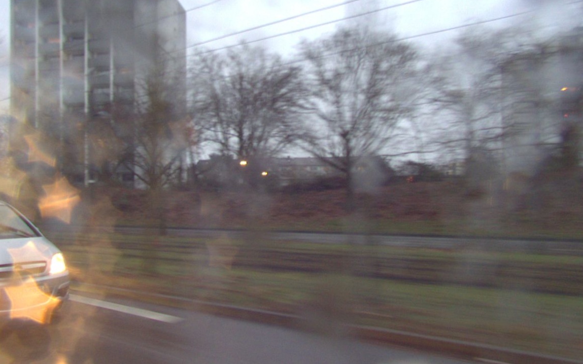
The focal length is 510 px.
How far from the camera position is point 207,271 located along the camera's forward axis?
1023 cm

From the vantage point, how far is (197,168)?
114 ft

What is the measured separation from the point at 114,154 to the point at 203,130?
52.7 ft

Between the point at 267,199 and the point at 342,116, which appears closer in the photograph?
the point at 342,116

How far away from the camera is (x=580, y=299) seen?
7.27 m

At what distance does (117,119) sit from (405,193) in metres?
29.2

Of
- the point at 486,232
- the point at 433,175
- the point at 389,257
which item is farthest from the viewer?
the point at 433,175

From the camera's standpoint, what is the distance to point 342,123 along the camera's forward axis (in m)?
30.9

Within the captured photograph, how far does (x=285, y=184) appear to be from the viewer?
40.6 m

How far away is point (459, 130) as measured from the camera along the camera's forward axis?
3200 cm

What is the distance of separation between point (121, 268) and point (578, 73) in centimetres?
2233

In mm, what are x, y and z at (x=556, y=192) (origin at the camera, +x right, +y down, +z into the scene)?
(13133, 533, 26702)

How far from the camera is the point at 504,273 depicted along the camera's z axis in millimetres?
10065

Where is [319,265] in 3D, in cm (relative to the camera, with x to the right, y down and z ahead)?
(58, 177, 1107)

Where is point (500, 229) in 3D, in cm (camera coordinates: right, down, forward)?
(963, 217, 2464)

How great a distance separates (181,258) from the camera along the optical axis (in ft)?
41.8

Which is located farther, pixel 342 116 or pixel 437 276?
pixel 342 116

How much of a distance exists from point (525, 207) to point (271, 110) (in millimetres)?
13844

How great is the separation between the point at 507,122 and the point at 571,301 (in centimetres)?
2806

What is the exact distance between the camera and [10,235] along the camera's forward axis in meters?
7.08

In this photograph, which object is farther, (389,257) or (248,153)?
(248,153)

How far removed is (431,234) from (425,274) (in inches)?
599

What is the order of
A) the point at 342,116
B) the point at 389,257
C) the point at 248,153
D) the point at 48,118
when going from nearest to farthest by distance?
the point at 389,257
the point at 48,118
the point at 342,116
the point at 248,153
